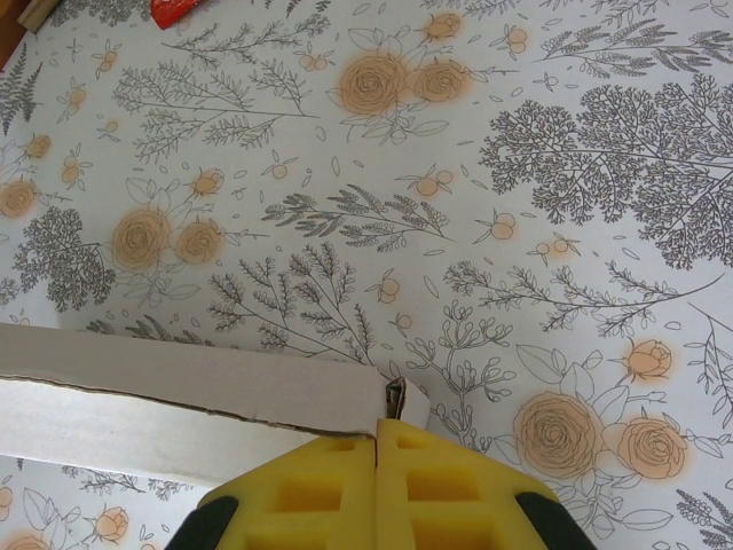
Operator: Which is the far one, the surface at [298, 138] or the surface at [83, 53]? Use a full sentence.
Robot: In this photo, of the surface at [298, 138] and the surface at [83, 53], the more distant one is the surface at [83, 53].
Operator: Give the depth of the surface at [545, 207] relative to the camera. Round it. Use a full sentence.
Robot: The surface at [545, 207] has a depth from the camera of 9 inches.
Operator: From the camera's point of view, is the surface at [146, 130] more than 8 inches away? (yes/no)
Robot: Yes
